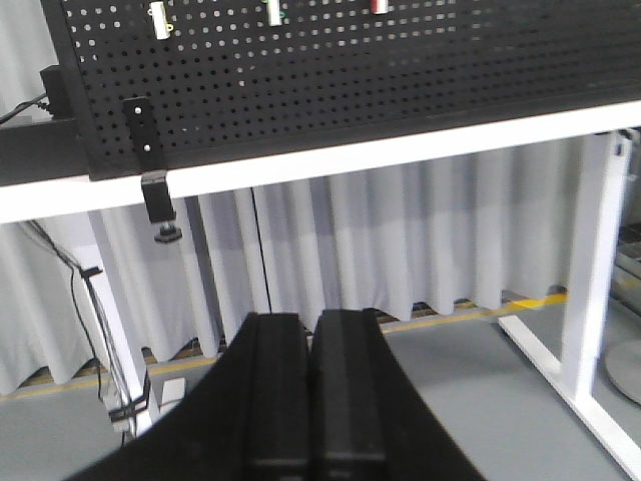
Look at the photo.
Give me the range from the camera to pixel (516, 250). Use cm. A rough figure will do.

166 centimeters

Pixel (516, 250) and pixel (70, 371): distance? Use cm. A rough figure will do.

147 centimeters

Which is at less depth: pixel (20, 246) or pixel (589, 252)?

pixel (589, 252)

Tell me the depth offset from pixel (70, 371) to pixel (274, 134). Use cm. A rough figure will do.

-89 centimeters

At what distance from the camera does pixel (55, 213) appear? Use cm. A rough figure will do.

60 centimeters

